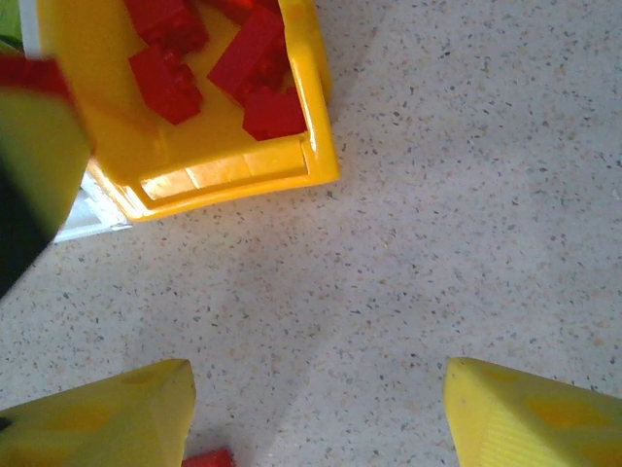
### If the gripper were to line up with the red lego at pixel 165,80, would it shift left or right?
left

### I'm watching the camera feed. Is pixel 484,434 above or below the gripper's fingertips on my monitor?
below

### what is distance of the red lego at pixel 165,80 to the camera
209 mm

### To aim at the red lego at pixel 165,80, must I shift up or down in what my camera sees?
up

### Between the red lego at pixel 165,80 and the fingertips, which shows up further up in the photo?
the red lego at pixel 165,80

